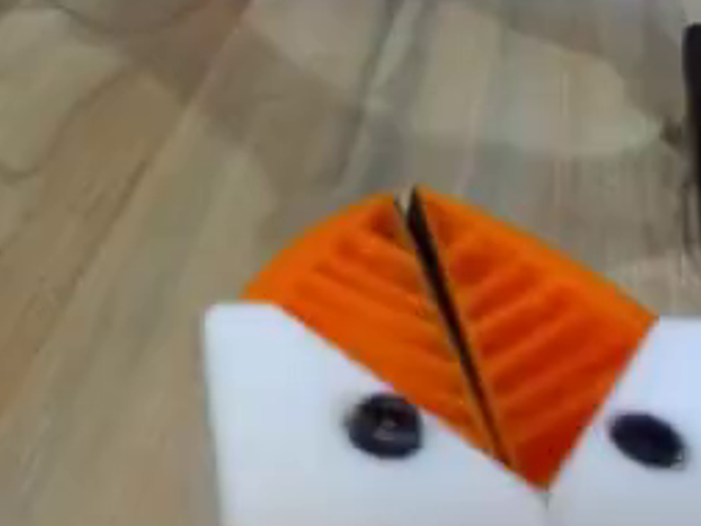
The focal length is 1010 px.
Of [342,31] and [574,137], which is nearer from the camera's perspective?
[574,137]

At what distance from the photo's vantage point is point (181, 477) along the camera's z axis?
13.53 inches

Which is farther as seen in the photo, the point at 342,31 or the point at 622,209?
the point at 342,31

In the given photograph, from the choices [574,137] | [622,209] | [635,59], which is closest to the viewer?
[622,209]

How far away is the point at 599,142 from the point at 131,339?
0.822 feet

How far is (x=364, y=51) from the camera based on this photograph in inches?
22.06

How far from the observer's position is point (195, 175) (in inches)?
18.40

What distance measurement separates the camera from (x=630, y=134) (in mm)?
513

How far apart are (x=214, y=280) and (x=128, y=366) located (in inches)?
2.25

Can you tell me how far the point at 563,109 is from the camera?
52.7cm

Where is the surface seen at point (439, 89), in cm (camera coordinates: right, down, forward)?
(4.5, -9.0, 53.5)

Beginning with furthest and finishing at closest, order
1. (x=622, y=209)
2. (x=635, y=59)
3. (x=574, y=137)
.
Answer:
(x=635, y=59) → (x=574, y=137) → (x=622, y=209)

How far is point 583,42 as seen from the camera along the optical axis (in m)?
0.579

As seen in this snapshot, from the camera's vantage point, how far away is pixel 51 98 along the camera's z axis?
511 millimetres

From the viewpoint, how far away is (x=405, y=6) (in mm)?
601

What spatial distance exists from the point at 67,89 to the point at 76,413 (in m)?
0.221

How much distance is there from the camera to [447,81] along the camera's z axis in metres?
0.542

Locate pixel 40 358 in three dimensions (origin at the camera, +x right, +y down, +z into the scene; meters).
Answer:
(-0.118, 0.037, 0.376)

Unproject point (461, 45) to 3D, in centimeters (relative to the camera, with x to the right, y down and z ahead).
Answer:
(6.0, -12.1, 57.0)

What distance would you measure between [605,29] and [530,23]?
4.0 cm

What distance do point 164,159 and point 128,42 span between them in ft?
0.384

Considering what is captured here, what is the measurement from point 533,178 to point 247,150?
0.132 meters
